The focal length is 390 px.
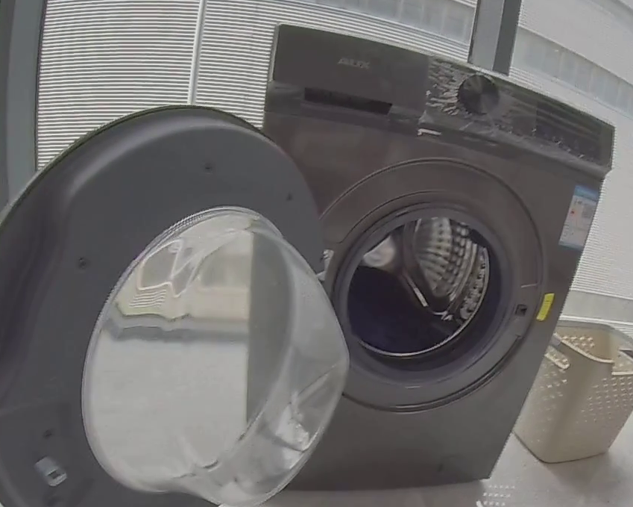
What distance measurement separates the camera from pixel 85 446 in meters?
0.238

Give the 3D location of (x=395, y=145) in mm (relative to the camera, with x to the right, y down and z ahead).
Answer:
(109, -154, 546)

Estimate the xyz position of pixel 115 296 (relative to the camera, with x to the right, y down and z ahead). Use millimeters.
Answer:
(-139, 26, 251)

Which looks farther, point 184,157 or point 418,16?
point 418,16

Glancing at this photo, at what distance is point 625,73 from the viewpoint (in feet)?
4.236

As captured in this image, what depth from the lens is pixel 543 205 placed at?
59.6cm

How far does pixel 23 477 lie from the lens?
0.649 feet

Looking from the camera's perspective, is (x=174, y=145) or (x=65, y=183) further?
(x=174, y=145)

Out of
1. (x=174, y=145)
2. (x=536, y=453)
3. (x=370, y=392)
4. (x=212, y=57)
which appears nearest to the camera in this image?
(x=174, y=145)

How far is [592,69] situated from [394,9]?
0.803 m

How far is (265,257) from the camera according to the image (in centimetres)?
39.0

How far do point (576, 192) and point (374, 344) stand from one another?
1.493 feet

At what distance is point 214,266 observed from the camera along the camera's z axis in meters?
0.333

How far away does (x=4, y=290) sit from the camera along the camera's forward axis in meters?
0.196

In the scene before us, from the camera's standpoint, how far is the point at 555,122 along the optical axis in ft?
1.822

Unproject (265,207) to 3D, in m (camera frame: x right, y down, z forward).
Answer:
(-0.051, -0.046, 0.389)

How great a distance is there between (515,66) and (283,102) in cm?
112.8

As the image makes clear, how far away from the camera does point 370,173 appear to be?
21.89 inches

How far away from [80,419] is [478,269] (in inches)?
24.40

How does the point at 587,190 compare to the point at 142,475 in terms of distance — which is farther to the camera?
the point at 587,190

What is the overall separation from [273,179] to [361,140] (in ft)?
0.661

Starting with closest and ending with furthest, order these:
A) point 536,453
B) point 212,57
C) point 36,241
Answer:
point 36,241, point 536,453, point 212,57

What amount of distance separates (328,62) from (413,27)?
93.3cm
